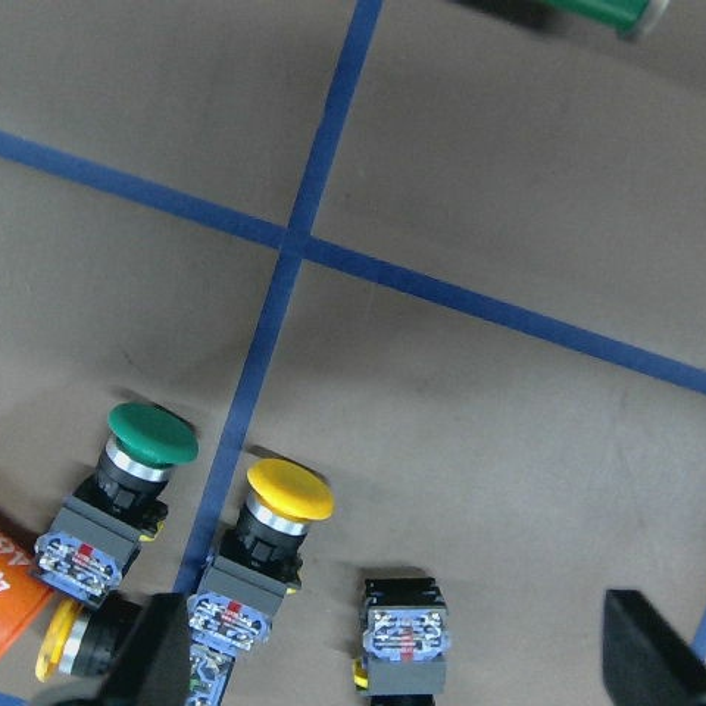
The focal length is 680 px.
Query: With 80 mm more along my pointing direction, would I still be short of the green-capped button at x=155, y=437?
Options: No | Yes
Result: Yes
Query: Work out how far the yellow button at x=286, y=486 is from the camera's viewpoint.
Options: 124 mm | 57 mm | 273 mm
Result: 273 mm
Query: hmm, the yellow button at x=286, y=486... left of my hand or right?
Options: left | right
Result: left
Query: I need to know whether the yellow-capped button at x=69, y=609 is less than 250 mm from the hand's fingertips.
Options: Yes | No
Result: Yes
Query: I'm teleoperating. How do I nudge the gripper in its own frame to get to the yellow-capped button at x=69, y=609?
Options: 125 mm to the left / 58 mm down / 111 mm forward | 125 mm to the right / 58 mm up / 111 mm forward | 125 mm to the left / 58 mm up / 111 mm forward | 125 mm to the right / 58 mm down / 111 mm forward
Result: 125 mm to the left / 58 mm down / 111 mm forward
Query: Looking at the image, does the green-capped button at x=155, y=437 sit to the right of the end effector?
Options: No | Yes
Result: No
